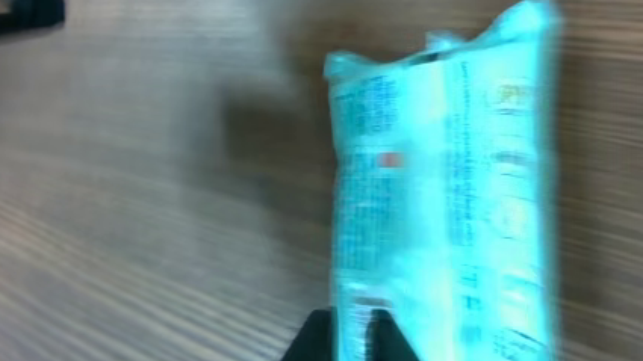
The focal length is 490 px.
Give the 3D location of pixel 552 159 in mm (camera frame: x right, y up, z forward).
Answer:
(81, 7, 166)

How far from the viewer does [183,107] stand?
0.260 metres

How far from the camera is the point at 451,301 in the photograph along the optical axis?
0.151m

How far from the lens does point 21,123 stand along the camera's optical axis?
336 millimetres

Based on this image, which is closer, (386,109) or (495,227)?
(495,227)

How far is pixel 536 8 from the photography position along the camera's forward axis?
15.2cm

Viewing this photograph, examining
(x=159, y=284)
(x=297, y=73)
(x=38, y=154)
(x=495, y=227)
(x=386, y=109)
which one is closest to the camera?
(x=495, y=227)

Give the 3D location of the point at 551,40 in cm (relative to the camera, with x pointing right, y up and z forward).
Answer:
(8.3, 5.1, 16.9)

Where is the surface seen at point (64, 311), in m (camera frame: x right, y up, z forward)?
(-0.147, -0.075, 0.293)

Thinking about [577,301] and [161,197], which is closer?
[577,301]

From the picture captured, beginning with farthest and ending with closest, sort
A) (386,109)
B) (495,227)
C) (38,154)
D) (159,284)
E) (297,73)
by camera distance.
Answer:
1. (38,154)
2. (159,284)
3. (297,73)
4. (386,109)
5. (495,227)

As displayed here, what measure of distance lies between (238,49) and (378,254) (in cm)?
13.6

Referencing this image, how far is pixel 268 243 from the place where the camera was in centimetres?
22.4

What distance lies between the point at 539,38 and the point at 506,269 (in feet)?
0.239

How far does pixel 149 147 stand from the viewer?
0.271 metres

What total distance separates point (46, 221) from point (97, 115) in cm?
7.4

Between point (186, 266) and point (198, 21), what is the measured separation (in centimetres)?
12.8

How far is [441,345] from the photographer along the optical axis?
152mm

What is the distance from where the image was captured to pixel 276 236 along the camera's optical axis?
22.3 centimetres

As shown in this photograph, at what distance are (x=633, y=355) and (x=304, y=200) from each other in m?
0.132

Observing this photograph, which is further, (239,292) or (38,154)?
(38,154)

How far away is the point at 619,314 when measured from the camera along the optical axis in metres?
0.152

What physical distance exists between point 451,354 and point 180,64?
200 millimetres
